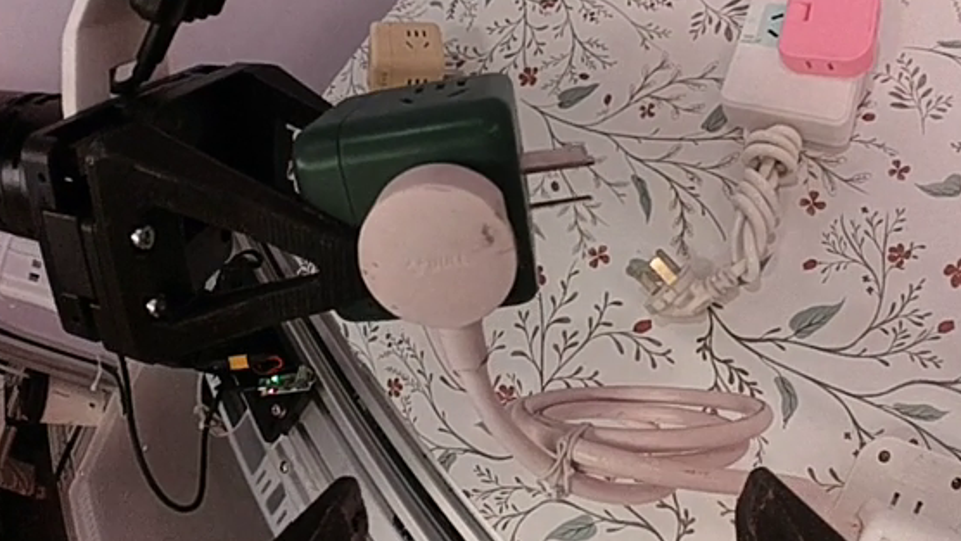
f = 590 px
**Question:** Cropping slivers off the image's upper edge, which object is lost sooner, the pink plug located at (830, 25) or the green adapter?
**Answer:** the pink plug

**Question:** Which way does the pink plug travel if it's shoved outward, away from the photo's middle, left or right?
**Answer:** right

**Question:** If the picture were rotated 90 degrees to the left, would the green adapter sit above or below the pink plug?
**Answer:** below

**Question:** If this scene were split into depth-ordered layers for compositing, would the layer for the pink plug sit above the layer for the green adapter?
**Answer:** no

